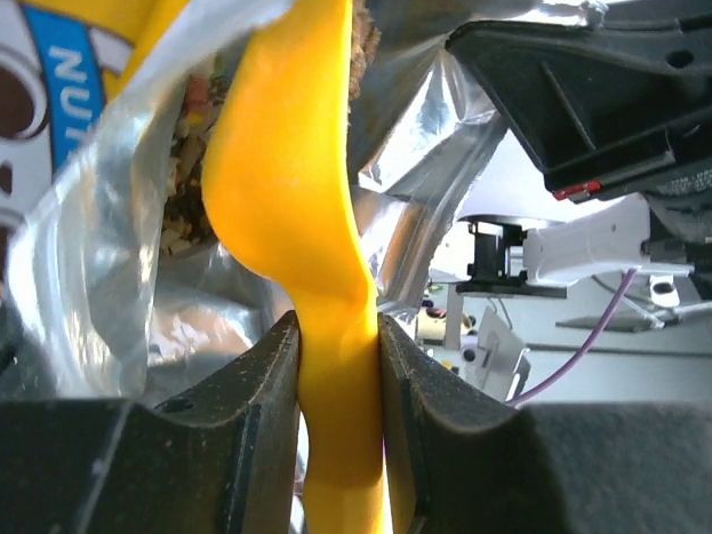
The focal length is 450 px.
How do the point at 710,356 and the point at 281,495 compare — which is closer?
the point at 281,495

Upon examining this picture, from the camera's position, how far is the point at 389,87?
20.4cm

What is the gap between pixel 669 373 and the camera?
2855mm

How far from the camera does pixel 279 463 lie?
3.58 inches

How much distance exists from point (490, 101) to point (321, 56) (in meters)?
0.125

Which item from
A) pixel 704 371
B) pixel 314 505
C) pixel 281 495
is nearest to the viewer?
pixel 281 495

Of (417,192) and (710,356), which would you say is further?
(710,356)

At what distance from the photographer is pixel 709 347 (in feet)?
9.565

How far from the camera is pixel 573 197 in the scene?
21.5 cm

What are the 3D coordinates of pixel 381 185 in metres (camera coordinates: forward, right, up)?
(0.208, 0.012, 0.038)

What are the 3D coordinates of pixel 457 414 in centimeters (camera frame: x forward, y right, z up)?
(6.9, 1.6, -2.3)

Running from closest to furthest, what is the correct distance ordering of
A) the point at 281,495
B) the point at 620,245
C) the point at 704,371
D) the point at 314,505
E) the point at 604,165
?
the point at 281,495
the point at 314,505
the point at 604,165
the point at 620,245
the point at 704,371

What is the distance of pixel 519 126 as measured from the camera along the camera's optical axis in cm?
20.2

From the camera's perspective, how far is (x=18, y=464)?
30 mm

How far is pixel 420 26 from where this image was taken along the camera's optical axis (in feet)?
0.620

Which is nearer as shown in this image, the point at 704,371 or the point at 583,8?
the point at 583,8

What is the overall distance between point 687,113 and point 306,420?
186mm

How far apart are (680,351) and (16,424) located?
3.629m

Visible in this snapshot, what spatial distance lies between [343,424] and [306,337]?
0.024 meters

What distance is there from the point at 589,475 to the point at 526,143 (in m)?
0.201

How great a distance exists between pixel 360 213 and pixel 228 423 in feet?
0.517

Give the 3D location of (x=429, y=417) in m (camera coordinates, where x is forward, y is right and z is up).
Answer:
(0.065, 0.011, -0.022)

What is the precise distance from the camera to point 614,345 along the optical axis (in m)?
2.969
